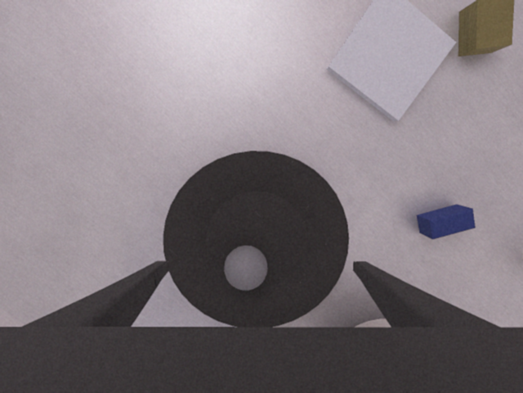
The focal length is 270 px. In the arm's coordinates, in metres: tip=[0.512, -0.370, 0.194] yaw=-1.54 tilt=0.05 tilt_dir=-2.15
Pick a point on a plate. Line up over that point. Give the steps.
Plate: at (261, 219)
Going straight down, the gripper lands at: (256, 216)
Offset right in the image ≈ 0.005 m
Offset up in the image ≈ -0.003 m
Image right, in the arm's axes = (cos(yaw), sin(yaw)) = (cos(-1.54), sin(-1.54)) = (0.031, -1.000)
Image up, in the arm's axes = (-sin(yaw), cos(yaw)) = (1.000, 0.031)
Move = offset right × image right + offset up × image up = 0.005 × (0.031, -1.000) + (-0.003) × (1.000, 0.031) = (-0.003, -0.005) m
Goal = tip + move = (0.512, -0.370) + (-0.003, -0.005) = (0.509, -0.375) m
Length of the move = √((-0.003)² + (-0.005)²) = 0.006 m
Lined up before the move (within 0.02 m)? 0.006 < 0.02, so yes
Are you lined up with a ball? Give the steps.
Ball: at (245, 268)
Going straight down, the gripper lands at: (256, 216)
Offset right in the image ≈ -0.011 m
Offset up in the image ≈ -0.037 m
Image right, in the arm's axes = (cos(yaw), sin(yaw)) = (cos(-1.54), sin(-1.54)) = (0.031, -1.000)
Image up, in the arm's axes = (-sin(yaw), cos(yaw)) = (1.000, 0.031)
Move = offset right × image right + offset up × image up = -0.011 × (0.031, -1.000) + (-0.037) × (1.000, 0.031) = (-0.037, 0.010) m
Goal = tip + move = (0.512, -0.370) + (-0.037, 0.010) = (0.475, -0.360) m
Length of the move = √((-0.037)² + 0.010²) = 0.038 m
Lined up (within 0.02 m)? 0.038 ≥ 0.02, so no
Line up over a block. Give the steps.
Block: at (446, 221)
Going straight down, the gripper lands at: (256, 216)
Offset right in the image ≈ 0.179 m
Offset up in the image ≈ -0.002 m
Image right, in the arm's axes = (cos(yaw), sin(yaw)) = (cos(-1.54), sin(-1.54)) = (0.031, -1.000)
Image up, in the arm's axes = (-sin(yaw), cos(yaw)) = (1.000, 0.031)
Move = offset right × image right + offset up × image up = 0.179 × (0.031, -1.000) + (-0.002) × (1.000, 0.031) = (0.004, -0.179) m
Goal = tip + move = (0.512, -0.370) + (0.004, -0.179) = (0.516, -0.549) m
Length of the move = √(0.004² + (-0.179)²) = 0.179 m
Lined up before the move (within 0.02 m)? 0.179 ≥ 0.02, so no
